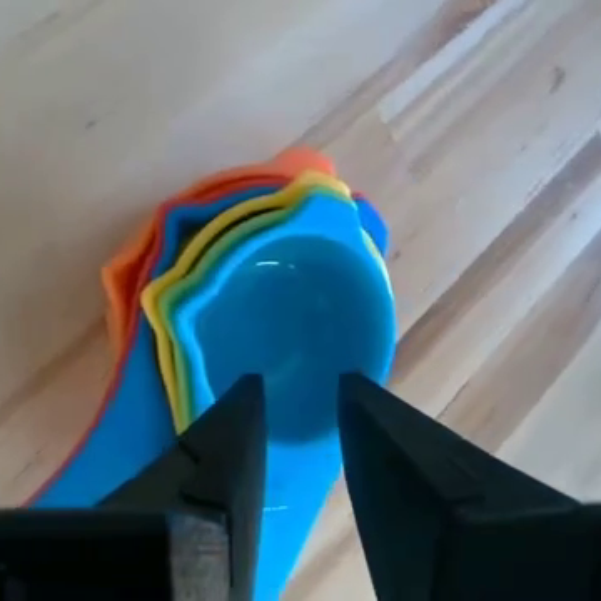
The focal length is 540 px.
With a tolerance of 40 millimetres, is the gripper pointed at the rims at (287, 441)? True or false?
true
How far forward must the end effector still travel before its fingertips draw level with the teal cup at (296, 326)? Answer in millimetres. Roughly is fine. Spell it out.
forty-one millimetres
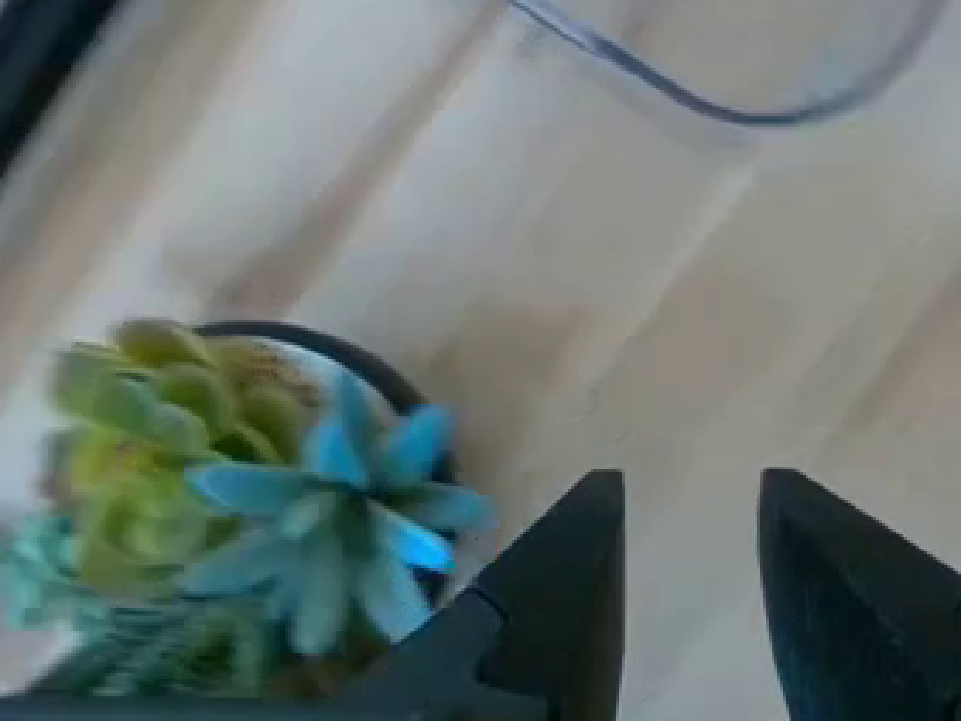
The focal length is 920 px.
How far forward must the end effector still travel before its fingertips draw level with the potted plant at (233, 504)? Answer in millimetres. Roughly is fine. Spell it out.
sixty-seven millimetres
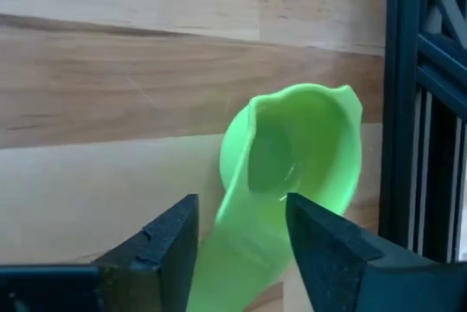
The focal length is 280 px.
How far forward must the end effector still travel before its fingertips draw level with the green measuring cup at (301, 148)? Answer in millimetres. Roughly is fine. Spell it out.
forty-two millimetres
